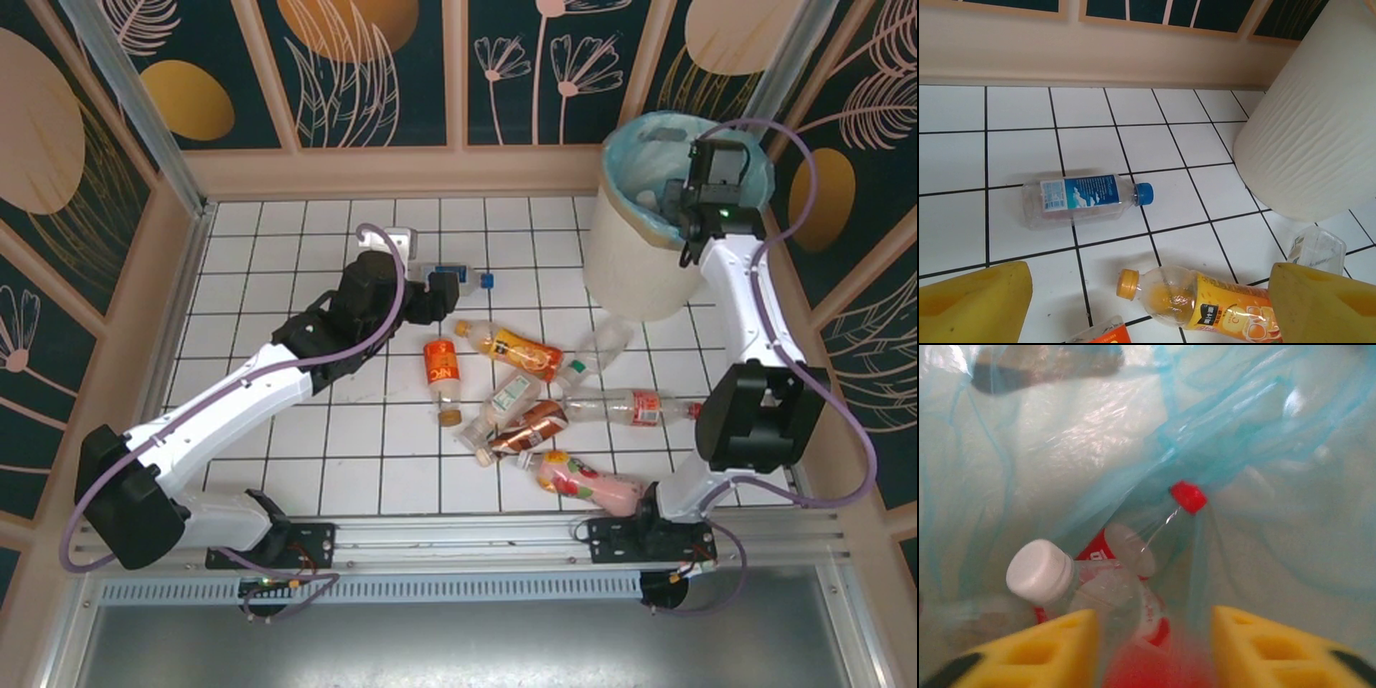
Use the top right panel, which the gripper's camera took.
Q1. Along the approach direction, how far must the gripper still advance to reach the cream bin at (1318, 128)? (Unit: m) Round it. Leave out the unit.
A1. 0.27

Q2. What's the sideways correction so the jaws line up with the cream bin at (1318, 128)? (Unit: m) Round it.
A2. right by 0.21

